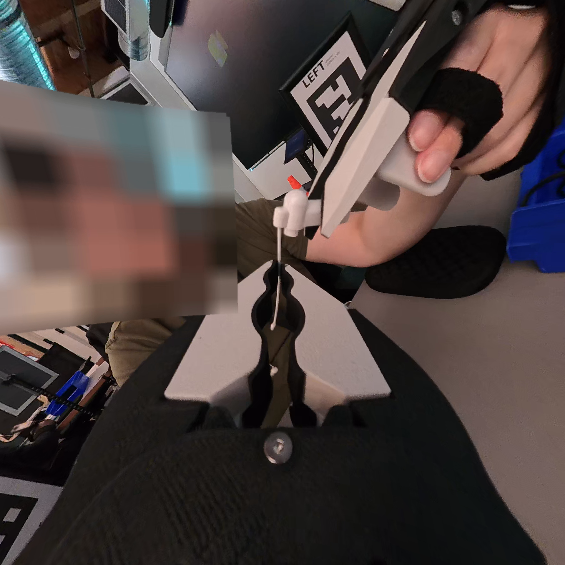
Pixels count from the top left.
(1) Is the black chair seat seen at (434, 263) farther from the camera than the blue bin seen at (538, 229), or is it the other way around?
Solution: the black chair seat
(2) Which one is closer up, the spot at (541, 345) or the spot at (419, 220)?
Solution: the spot at (541, 345)
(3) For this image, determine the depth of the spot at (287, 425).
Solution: 34.9 cm
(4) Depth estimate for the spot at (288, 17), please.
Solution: 114.4 cm
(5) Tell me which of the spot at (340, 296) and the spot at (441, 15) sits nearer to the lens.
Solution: the spot at (441, 15)
